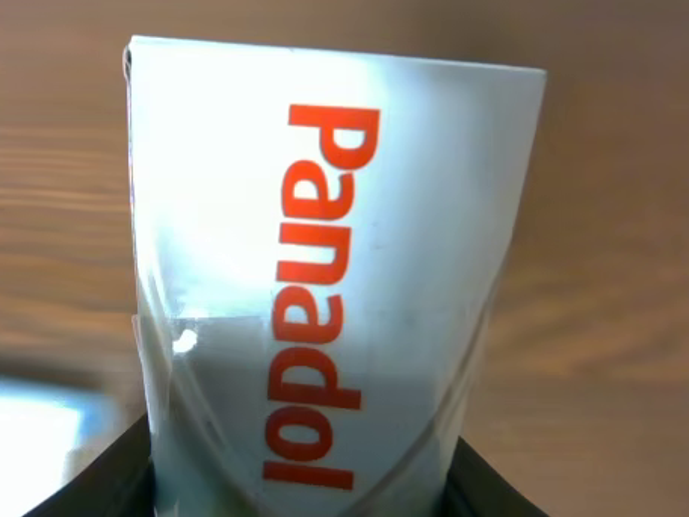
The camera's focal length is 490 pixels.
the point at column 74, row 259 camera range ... 0.263 metres
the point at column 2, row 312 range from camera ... 0.259 metres
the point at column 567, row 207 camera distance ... 0.270 metres
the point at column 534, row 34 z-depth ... 0.280 metres
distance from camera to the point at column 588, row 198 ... 0.271 metres
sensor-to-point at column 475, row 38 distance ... 0.279 metres
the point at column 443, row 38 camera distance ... 0.279 metres
